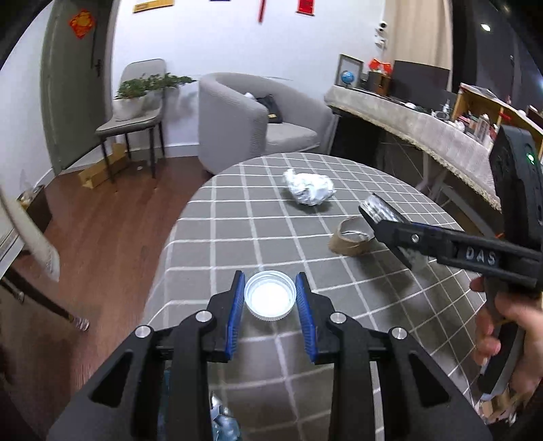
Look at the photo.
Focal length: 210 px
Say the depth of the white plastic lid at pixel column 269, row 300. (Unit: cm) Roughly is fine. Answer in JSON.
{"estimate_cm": 12}
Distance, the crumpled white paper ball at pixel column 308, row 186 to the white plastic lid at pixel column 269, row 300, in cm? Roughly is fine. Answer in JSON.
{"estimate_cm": 15}
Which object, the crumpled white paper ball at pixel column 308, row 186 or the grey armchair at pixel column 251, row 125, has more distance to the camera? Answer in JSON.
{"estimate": "grey armchair"}
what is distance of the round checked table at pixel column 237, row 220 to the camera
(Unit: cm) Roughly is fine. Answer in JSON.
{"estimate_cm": 22}
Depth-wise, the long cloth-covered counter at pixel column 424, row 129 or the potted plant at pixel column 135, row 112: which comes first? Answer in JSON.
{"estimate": "long cloth-covered counter"}
